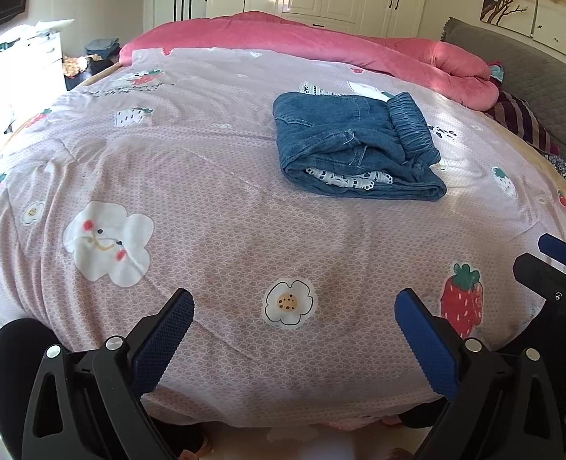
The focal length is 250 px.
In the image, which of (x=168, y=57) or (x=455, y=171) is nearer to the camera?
(x=455, y=171)

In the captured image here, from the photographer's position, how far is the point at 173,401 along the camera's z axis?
0.403 feet

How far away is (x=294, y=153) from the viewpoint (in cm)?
19.0

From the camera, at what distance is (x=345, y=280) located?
0.535ft

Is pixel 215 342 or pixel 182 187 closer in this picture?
pixel 215 342

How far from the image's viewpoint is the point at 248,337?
14.1cm

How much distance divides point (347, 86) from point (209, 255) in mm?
485

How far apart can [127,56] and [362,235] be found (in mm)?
1007

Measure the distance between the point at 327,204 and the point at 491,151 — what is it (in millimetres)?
449

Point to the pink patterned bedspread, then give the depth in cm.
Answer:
[212, 217], 18.8 cm

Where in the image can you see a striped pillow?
[524,120]

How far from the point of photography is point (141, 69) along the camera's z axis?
0.527 meters

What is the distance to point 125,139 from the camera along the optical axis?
258mm

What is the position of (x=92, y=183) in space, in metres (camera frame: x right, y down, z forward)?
(-0.191, -0.045, 0.191)

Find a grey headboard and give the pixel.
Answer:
[556,84]

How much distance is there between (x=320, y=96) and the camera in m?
0.267

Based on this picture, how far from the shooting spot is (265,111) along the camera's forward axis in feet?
1.095

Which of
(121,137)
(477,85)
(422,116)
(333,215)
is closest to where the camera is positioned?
(333,215)

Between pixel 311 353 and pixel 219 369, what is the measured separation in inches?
2.28

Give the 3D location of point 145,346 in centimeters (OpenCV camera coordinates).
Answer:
(-4.5, 3.8, 6.6)
